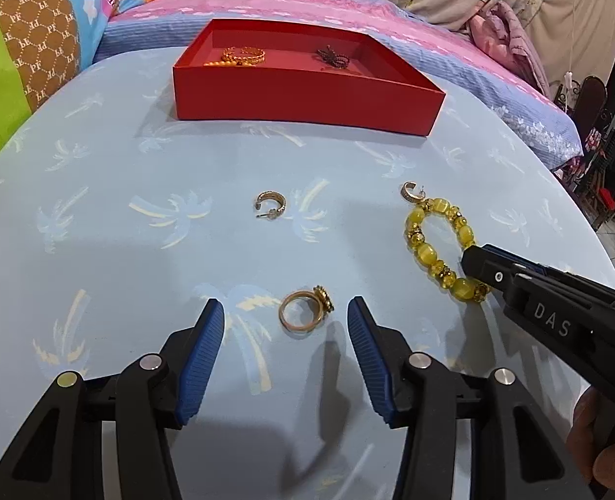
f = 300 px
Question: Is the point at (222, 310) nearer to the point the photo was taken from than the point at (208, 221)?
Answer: yes

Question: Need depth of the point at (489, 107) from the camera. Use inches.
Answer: It's 20.4 inches away.

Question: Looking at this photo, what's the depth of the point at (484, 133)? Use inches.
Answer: Estimated at 12.6 inches.

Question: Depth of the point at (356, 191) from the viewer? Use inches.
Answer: Around 7.9 inches.

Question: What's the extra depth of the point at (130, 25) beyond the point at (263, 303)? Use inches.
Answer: By about 7.9 inches.

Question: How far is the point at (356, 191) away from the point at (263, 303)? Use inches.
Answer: They're about 4.1 inches apart.

